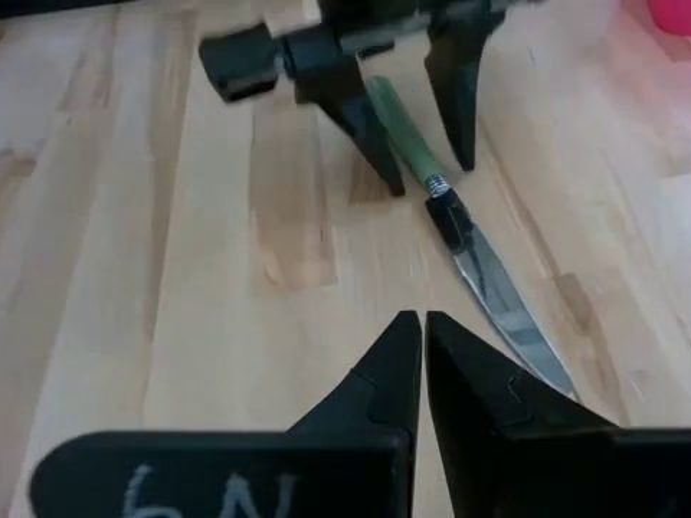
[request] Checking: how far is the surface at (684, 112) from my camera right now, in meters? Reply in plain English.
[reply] The surface at (684, 112) is at a depth of 0.265 meters.
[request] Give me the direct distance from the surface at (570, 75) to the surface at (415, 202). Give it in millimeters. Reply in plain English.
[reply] The Euclidean distance from the surface at (570, 75) to the surface at (415, 202) measures 151 millimeters.
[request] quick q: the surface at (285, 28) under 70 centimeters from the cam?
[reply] Yes.
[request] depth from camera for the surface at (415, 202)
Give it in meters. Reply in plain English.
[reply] The distance from the camera to the surface at (415, 202) is 0.250 meters.
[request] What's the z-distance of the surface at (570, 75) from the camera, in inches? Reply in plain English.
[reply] In camera coordinates, the surface at (570, 75) has a depth of 11.7 inches.
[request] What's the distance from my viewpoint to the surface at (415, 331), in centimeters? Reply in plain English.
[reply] The surface at (415, 331) lies at roughly 9.3 centimeters from the camera.
